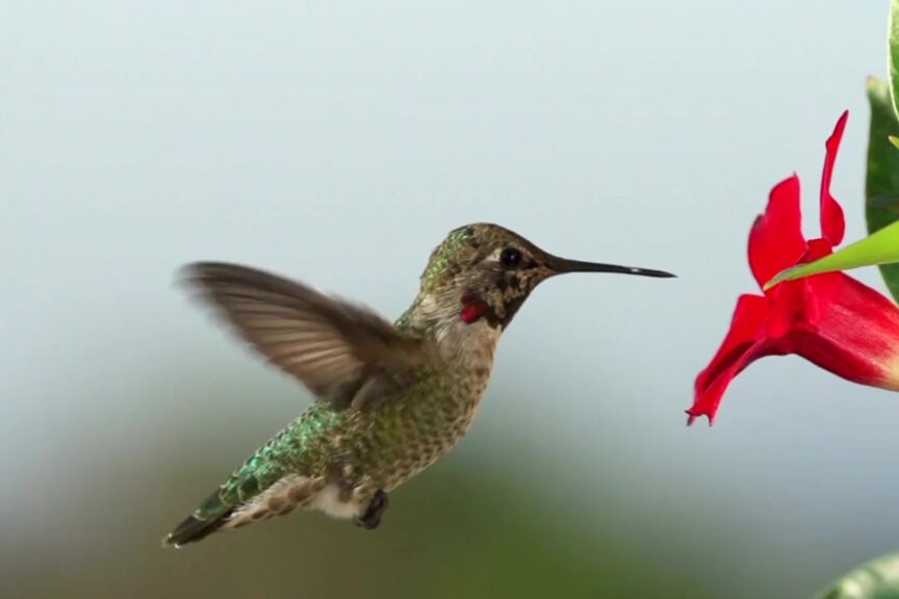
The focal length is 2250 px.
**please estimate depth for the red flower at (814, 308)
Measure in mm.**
342 mm

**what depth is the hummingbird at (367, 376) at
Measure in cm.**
40.6 cm

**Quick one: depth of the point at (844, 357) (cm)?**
34.7 cm

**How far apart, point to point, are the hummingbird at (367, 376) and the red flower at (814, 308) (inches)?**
3.8 in

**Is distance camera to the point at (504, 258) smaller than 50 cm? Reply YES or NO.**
YES

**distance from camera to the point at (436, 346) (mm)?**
398 mm

